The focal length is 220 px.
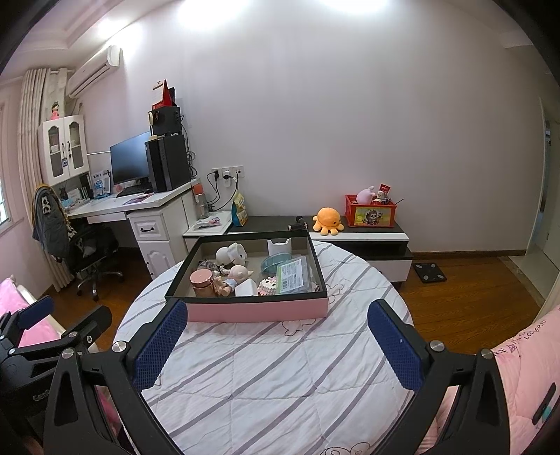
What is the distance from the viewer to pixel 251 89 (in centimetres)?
122.5

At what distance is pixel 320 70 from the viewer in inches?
43.60

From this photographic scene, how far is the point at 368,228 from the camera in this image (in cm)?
131.7

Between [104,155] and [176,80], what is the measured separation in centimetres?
110.9

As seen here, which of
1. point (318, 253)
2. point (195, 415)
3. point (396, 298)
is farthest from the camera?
point (318, 253)

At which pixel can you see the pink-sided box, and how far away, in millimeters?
(259, 309), 336 millimeters

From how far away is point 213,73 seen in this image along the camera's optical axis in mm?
1176

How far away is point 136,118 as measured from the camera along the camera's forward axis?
1.362 metres

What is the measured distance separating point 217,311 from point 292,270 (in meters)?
0.149

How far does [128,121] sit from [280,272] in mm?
1991

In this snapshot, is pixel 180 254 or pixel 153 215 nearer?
pixel 153 215

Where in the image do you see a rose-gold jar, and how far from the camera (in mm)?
[202, 282], 372 mm

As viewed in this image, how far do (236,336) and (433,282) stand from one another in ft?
5.369

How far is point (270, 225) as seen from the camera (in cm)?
146.1

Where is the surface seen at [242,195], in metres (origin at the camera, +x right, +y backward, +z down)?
(-0.252, -1.578, -0.334)

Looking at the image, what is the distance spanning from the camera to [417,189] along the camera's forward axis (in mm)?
1378

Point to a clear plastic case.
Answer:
(294, 276)

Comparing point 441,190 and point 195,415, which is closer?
point 195,415

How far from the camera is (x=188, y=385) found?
0.776 feet

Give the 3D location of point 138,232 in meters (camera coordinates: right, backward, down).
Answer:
(-0.897, -1.207, -0.047)
